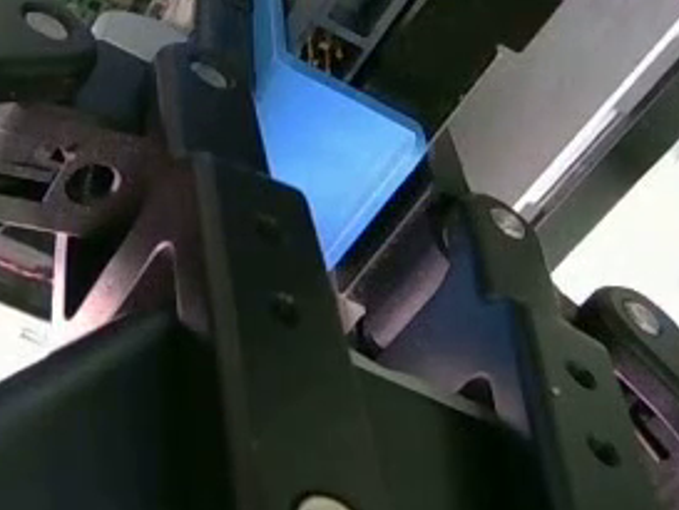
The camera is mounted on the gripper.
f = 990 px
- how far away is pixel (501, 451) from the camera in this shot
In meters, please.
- 0.095m
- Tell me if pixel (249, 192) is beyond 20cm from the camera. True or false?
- False
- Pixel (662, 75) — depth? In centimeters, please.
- 32.9cm
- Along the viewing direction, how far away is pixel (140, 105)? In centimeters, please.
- 10.9cm
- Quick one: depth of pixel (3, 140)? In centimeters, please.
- 10.1cm
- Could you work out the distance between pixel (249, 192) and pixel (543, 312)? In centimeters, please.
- 3.7cm
